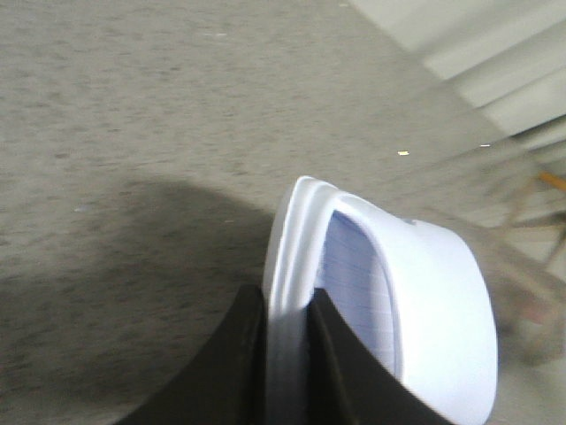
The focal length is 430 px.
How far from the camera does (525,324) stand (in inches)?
22.88

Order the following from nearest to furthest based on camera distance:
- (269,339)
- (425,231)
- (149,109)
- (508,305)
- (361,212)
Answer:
1. (269,339)
2. (361,212)
3. (425,231)
4. (149,109)
5. (508,305)

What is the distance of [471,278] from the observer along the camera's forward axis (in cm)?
17.0

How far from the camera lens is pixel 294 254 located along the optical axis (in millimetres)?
110

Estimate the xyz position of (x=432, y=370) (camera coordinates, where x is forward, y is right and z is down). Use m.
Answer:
(0.140, 0.048, 0.056)

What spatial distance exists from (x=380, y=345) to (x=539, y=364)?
21.31 inches

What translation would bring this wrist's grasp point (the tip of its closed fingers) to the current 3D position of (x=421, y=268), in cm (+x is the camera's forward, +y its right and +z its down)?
(3.5, 4.8, -0.7)

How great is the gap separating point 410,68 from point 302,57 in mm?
241

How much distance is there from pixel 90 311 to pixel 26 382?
33 mm

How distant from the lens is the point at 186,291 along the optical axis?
0.706 feet

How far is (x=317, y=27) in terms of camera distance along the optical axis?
1.319 ft

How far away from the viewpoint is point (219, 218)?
0.246m

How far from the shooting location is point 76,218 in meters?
0.187

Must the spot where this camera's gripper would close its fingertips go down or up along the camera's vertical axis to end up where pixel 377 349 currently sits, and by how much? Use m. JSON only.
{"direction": "down", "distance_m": 0.022}

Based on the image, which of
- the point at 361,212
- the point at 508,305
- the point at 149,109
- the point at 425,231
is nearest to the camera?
the point at 361,212

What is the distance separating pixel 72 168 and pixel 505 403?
47.6cm

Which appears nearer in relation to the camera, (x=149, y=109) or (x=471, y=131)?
(x=149, y=109)

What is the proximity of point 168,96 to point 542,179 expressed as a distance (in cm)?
94.4

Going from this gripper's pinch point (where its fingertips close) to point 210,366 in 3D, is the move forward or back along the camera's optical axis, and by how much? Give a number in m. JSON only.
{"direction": "back", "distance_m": 0.041}

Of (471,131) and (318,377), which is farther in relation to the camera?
(471,131)

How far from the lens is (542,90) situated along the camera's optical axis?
719mm

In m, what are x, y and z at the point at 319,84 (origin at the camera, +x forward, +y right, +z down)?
(0.376, 0.031, -0.095)

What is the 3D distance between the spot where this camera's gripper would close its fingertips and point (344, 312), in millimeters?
52

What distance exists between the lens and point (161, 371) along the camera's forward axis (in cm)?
19.4

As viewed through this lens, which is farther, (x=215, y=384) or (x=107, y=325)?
(x=107, y=325)

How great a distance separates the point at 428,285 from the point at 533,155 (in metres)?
0.940

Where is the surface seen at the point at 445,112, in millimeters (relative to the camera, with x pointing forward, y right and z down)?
(603, 223, -113)
